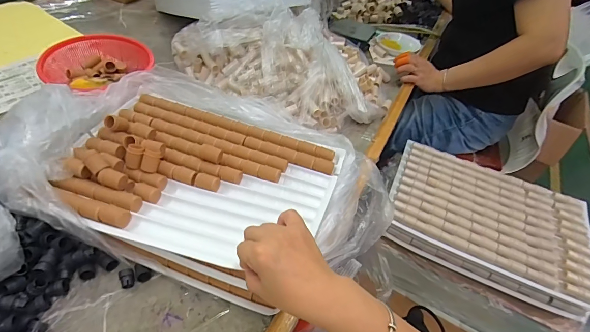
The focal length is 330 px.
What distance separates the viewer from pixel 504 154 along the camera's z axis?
1117 mm

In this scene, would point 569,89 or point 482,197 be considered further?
point 569,89

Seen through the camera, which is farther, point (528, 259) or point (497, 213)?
point (497, 213)

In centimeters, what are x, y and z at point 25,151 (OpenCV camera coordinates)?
(-36.7, -1.9, 42.7)

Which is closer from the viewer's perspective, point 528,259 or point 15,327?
point 15,327

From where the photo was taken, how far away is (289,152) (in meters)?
0.583

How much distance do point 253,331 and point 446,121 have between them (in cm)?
81.7

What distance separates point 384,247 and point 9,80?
3.233ft

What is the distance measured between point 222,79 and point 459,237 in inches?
25.83

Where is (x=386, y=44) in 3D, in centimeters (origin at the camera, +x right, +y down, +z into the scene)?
(29.2, -38.8, 107.6)

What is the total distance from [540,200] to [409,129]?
0.367 metres

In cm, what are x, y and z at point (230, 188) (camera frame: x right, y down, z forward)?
(-10.6, 3.7, 53.0)

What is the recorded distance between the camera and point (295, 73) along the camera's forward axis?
72.4 centimetres

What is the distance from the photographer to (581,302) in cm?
68.5

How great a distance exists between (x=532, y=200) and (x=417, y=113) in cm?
36.3

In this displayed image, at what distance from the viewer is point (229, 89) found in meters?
0.773

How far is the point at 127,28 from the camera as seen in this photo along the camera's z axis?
3.341 ft

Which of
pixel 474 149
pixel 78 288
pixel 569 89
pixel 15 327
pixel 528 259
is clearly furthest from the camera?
pixel 569 89

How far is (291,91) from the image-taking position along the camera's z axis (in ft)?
2.384

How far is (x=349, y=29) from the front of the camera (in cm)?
109.0

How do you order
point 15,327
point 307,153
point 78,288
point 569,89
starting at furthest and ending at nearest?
point 569,89
point 307,153
point 78,288
point 15,327

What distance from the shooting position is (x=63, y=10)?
1035mm

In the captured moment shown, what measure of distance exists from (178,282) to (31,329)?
18.2 cm
